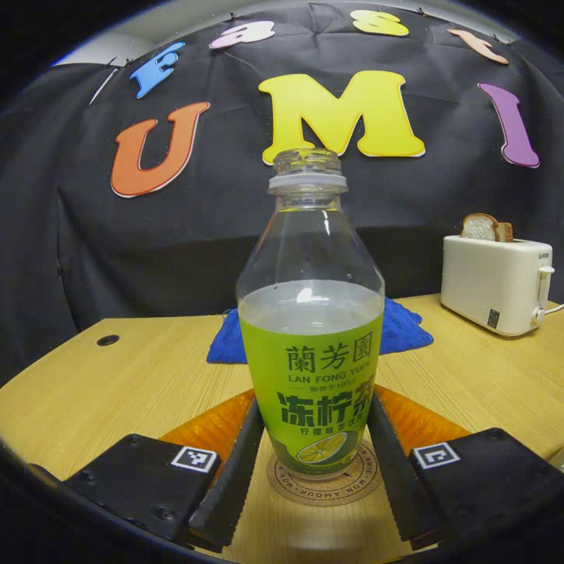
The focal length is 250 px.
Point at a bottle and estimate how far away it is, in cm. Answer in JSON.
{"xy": [309, 288], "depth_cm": 8.4}
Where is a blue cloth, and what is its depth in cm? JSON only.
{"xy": [403, 335], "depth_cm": 34.1}
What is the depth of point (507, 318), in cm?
27.6
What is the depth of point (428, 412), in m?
0.099
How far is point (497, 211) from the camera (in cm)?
45.3
